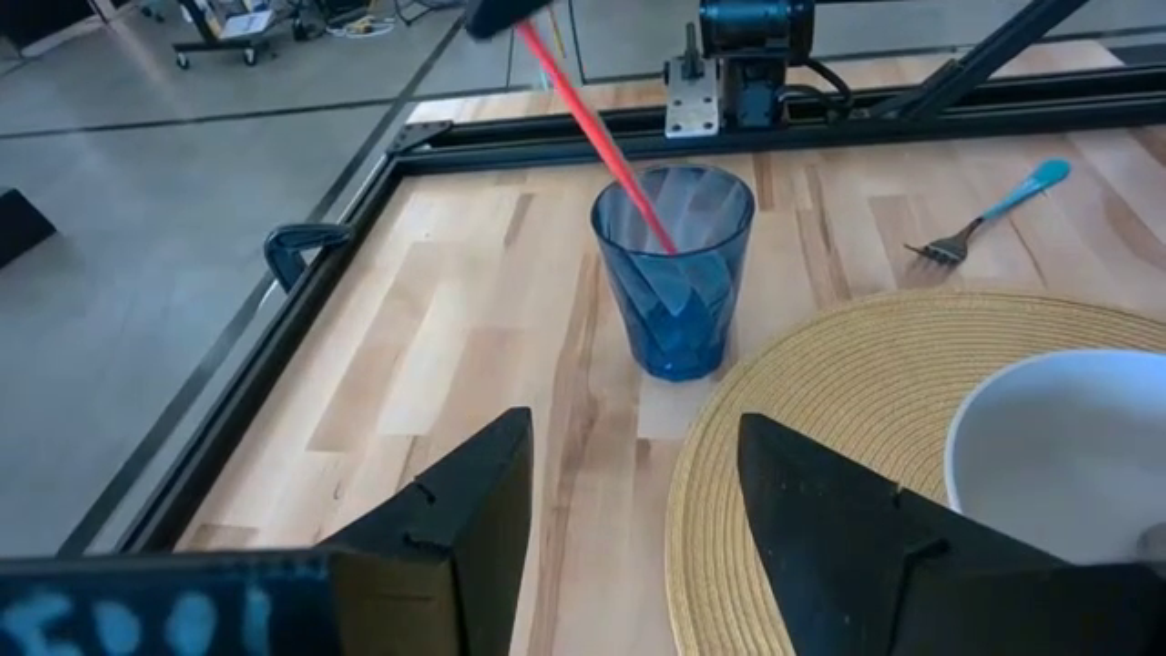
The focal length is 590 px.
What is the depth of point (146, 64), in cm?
404.1
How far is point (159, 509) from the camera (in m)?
0.35
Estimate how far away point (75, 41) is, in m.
4.66
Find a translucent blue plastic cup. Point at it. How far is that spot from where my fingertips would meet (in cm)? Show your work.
Where the fingertips would meet: at (643, 436), depth ≈ 11.0 cm
Translucent blue plastic cup: at (673, 270), depth ≈ 30.9 cm
Forward = object depth − fingertip depth = 30.9 − 11.0 = 19.9 cm
Right of the fingertips ≈ 3.4 cm
Down from the fingertips ≈ -5.2 cm
Distance = √(forward² + right² + down²) = √(19.9² + 3.4² + (-5.2)²) = 20.8 cm
